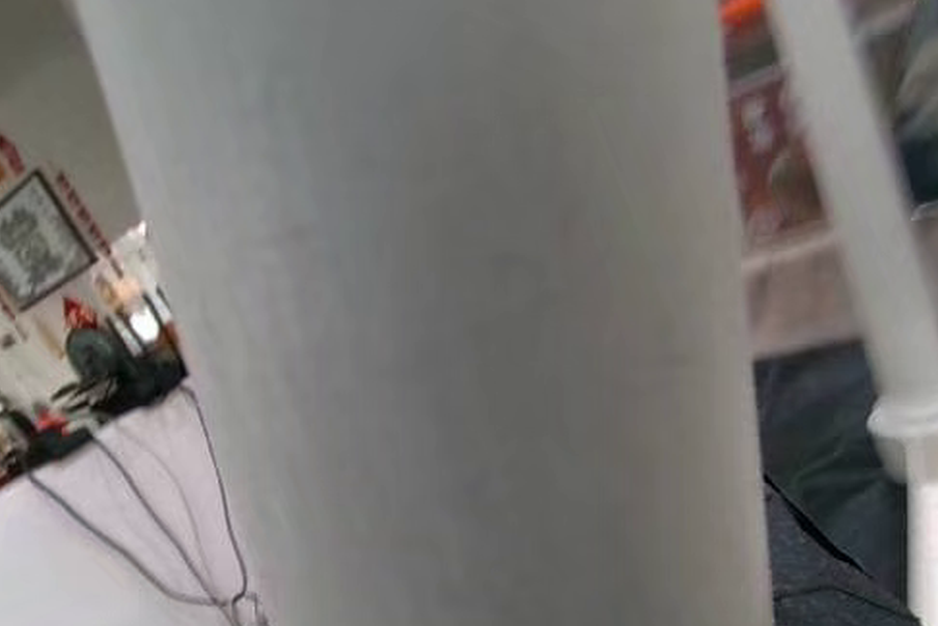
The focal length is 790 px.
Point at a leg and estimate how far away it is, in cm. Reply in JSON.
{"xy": [483, 418], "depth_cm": 5.2}
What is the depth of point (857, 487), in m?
0.459
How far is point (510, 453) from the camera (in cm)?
5.2
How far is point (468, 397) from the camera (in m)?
0.051
